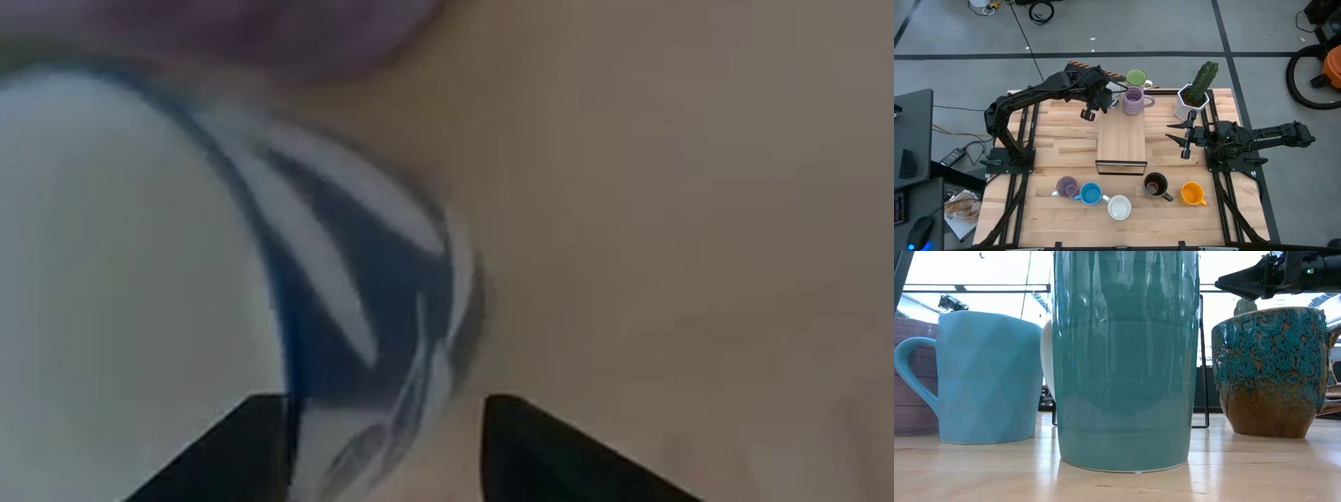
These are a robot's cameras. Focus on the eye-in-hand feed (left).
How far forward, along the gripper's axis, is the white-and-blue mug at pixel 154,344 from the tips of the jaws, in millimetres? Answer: 26 millimetres
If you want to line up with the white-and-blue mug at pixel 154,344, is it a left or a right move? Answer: left
